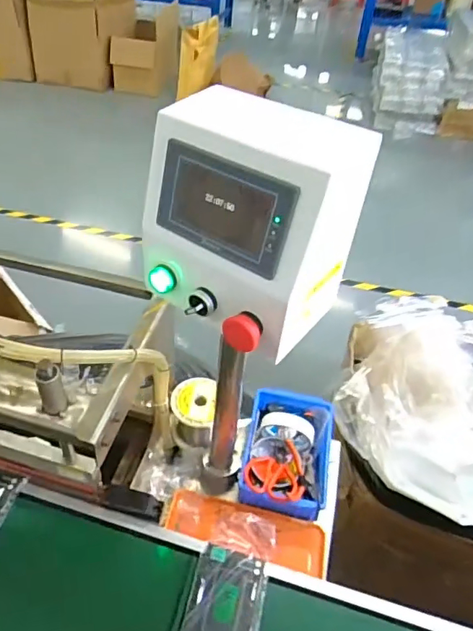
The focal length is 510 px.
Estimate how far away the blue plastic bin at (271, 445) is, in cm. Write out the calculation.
Edge pixels: (297, 393), (277, 512)
Real size ≈ 20.0 cm
Size in pixels = sqrt((297 - 277)^2 + (512 - 393)^2) = 121 px
Depth = focal length * real size / size in pixels = 510 * 20.0 / 121 = 84.3 cm
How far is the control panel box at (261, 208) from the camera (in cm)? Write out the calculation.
Edge pixels: (345, 122), (275, 363)
Real size ≈ 25.0 cm
Size in pixels = sqrt((345 - 275)^2 + (363 - 122)^2) = 251 px
Depth = focal length * real size / size in pixels = 510 * 25.0 / 251 = 50.8 cm
